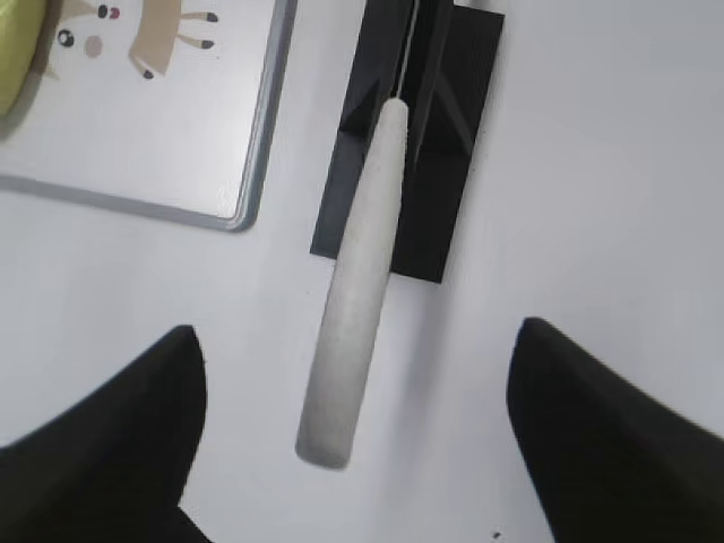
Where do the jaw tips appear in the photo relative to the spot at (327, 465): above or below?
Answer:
above
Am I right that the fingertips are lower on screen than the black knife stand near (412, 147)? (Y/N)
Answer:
Y
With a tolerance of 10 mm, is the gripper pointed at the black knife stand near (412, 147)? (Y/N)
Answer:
N
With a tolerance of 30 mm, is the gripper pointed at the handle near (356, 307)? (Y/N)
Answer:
Y
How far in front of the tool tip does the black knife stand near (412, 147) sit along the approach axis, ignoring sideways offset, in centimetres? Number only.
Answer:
9.7
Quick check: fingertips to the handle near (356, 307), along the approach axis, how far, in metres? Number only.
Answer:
0.059
